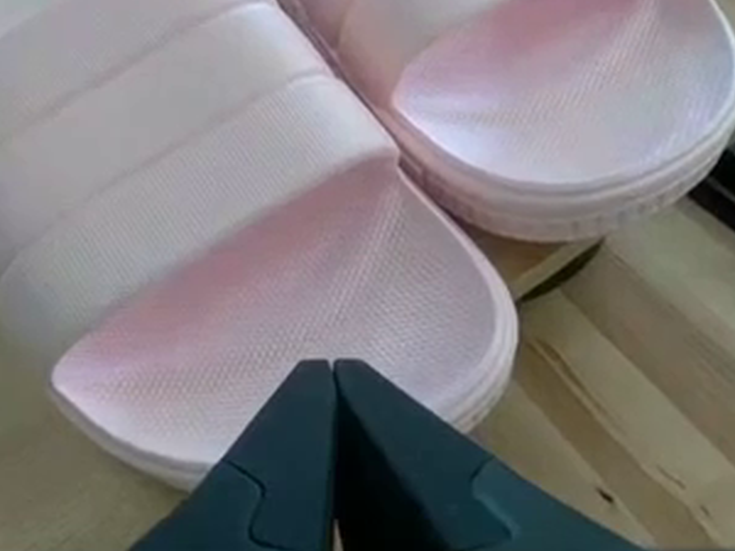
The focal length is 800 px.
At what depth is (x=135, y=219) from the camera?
0.162m

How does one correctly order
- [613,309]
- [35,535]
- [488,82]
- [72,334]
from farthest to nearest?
[613,309]
[488,82]
[35,535]
[72,334]

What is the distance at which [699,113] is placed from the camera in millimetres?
197

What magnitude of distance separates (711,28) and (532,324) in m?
0.175

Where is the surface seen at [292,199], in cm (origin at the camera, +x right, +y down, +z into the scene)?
(-1.6, -1.6, 16.7)

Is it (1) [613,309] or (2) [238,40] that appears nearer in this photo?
(2) [238,40]

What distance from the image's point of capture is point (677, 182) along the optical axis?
0.621 ft

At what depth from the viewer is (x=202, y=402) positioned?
17.6 centimetres

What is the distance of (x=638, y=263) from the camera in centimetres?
37.8

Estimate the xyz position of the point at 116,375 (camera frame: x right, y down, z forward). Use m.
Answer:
(-0.057, 0.023, 0.174)

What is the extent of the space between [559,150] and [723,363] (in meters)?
0.200

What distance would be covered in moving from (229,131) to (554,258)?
0.090 metres

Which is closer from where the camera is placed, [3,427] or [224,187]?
[224,187]

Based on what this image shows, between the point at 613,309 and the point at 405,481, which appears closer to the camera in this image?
the point at 405,481

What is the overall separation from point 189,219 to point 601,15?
126 millimetres

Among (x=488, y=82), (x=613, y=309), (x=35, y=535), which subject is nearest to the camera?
(x=35, y=535)

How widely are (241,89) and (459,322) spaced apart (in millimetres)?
71

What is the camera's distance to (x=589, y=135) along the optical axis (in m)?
0.197

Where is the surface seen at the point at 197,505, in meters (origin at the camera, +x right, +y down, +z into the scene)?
(-0.014, 0.019, 0.065)

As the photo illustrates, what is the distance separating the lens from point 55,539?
18.0 centimetres

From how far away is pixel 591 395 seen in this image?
34.6 centimetres

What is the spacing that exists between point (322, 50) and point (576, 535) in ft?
0.550

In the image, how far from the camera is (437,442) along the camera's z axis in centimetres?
8.1
